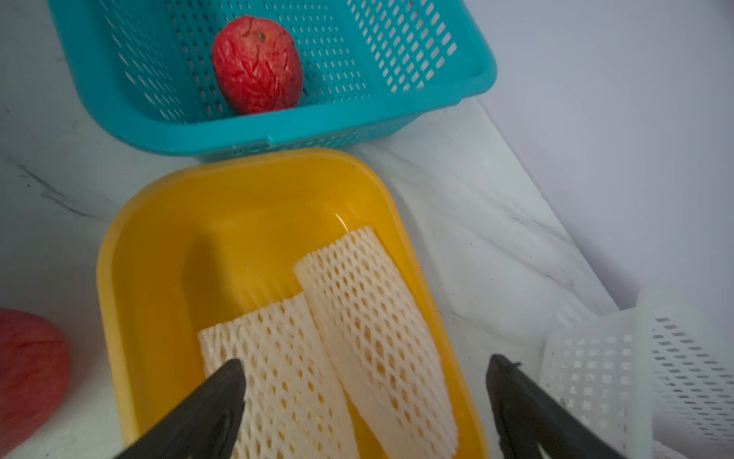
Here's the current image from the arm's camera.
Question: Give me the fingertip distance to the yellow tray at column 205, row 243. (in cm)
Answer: Approx. 15.5cm

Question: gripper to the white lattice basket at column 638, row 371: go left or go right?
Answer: Right

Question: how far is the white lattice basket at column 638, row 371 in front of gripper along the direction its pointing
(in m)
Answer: Approx. 0.050m

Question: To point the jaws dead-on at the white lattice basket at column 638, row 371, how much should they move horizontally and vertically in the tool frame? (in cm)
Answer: Right: 18.1cm; down: 7.0cm

